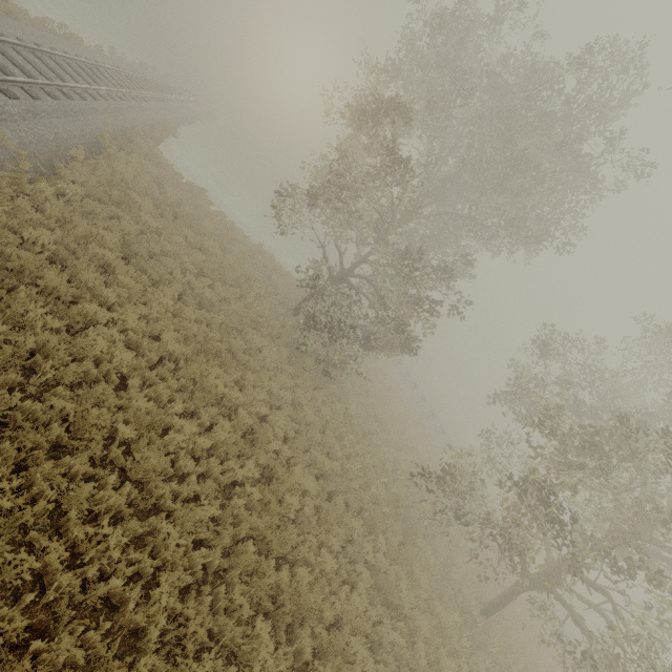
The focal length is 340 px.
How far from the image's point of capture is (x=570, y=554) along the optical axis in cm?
882

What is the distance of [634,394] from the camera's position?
1670cm

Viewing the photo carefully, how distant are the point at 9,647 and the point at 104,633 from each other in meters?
1.02

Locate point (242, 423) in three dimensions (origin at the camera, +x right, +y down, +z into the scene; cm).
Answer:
(-253, 236, 905)

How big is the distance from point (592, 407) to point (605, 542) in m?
6.97

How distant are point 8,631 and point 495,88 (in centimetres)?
2007

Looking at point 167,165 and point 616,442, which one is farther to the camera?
point 167,165

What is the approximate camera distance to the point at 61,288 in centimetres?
695

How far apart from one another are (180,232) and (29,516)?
11.5 metres

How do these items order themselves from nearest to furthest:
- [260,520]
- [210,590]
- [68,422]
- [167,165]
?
[68,422], [210,590], [260,520], [167,165]

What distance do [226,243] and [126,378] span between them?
39.4ft

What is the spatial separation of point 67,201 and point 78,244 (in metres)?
1.83

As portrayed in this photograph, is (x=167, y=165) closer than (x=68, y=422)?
No

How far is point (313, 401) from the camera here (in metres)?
12.8

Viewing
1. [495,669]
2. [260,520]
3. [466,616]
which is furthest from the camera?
[466,616]

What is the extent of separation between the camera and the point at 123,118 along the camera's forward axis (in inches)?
690

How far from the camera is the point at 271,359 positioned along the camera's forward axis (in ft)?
43.5

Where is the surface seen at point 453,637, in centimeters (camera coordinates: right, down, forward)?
(339, 875, 974)

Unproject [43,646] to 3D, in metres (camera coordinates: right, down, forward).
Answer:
(-3.35, 3.56, 3.85)

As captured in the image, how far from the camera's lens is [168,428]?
7.53 m

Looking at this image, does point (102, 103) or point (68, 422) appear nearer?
point (68, 422)

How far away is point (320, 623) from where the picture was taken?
7.29 metres

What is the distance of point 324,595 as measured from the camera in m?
7.44
